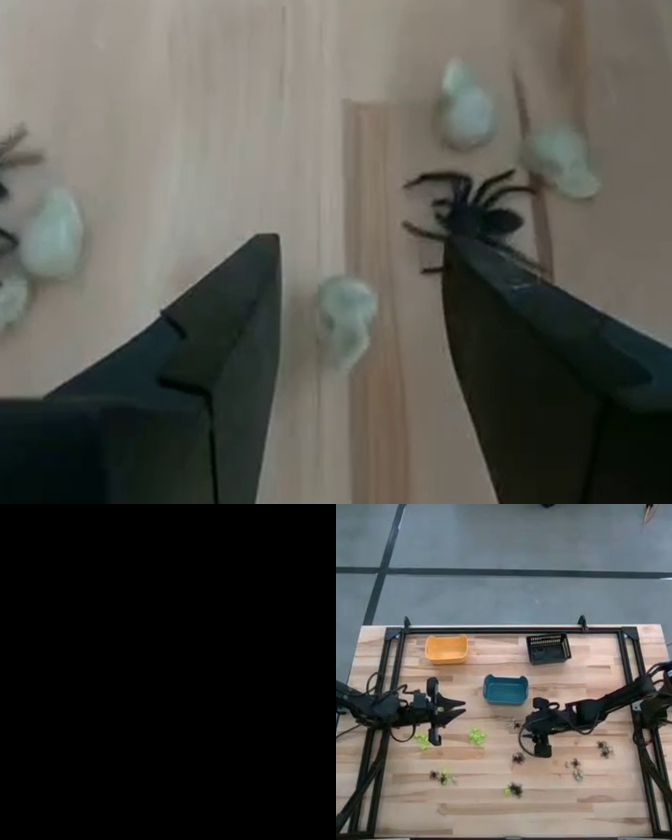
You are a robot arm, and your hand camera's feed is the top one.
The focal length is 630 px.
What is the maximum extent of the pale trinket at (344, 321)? About 19 mm.
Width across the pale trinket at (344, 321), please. About 11 mm.
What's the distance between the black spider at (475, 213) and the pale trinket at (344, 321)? About 38 mm.
